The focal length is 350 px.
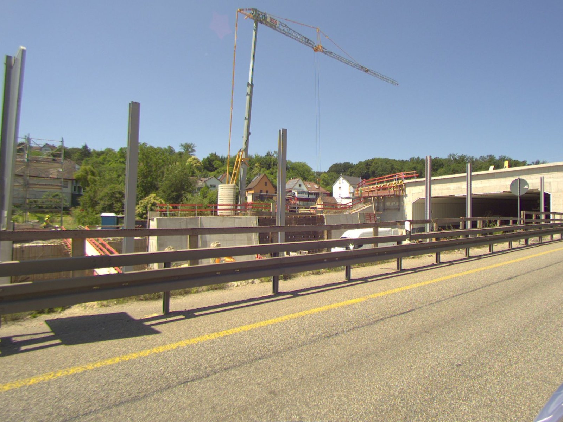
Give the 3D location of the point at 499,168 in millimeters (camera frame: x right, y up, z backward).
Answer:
(24404, 4577, -38040)

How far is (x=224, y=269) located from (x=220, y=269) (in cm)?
34

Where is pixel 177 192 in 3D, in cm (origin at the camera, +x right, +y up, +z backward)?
(-1978, 348, -6772)

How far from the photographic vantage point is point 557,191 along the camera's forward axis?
111 feet

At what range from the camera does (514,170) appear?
122 feet

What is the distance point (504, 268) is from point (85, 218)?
5086 centimetres

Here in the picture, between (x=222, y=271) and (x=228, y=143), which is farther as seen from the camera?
(x=228, y=143)

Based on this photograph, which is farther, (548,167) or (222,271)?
(548,167)

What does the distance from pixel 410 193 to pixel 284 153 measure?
38.9m

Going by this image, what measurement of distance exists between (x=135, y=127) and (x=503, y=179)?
4047 cm

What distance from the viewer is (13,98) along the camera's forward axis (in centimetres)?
497

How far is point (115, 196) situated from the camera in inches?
2298

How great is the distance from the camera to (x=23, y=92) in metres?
4.03

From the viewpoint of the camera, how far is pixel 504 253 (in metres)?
12.1

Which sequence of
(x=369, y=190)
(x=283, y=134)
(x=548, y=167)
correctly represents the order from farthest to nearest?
(x=369, y=190) > (x=548, y=167) > (x=283, y=134)

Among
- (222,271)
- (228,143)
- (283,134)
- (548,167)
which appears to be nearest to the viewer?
(283,134)

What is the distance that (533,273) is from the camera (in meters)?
8.13

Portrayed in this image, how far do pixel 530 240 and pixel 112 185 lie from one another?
59.0 metres

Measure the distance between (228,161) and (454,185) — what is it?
29.1m

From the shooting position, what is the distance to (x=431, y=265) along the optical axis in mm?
9359

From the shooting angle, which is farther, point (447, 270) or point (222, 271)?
point (222, 271)

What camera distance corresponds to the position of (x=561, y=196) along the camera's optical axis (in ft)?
110

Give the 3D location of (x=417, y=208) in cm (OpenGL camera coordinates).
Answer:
(1866, 30, -4719)
